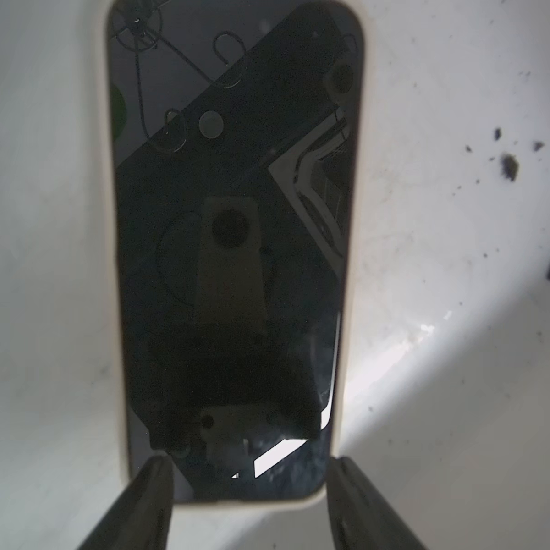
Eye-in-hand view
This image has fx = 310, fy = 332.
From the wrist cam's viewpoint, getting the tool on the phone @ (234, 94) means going up.
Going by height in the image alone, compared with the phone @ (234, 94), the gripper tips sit lower.
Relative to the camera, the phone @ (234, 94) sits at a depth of 9cm.
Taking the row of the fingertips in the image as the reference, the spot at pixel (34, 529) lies below it.
